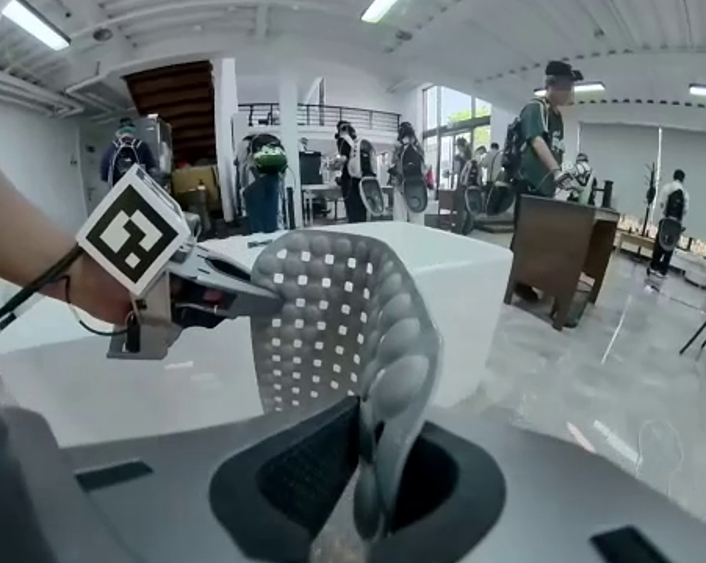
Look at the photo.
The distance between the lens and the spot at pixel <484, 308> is 0.652 meters.
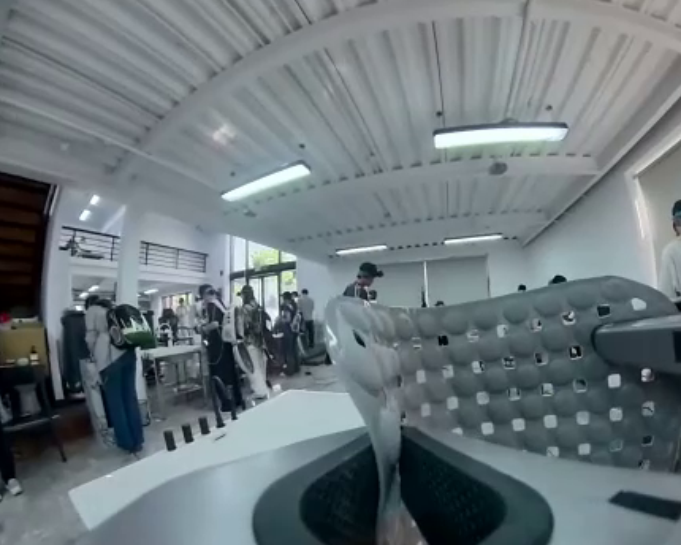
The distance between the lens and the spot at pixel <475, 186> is 3.101 meters.
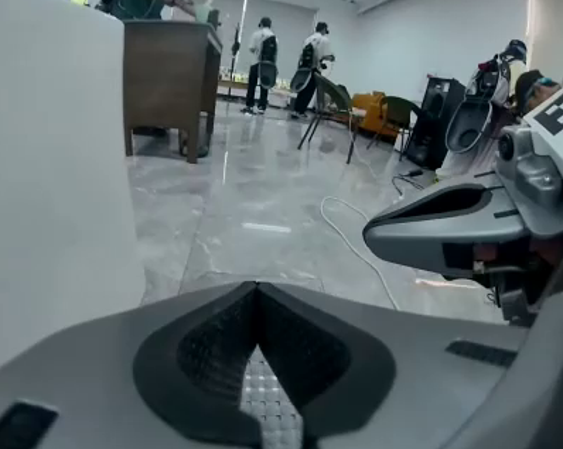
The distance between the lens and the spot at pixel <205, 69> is 1.330 meters.
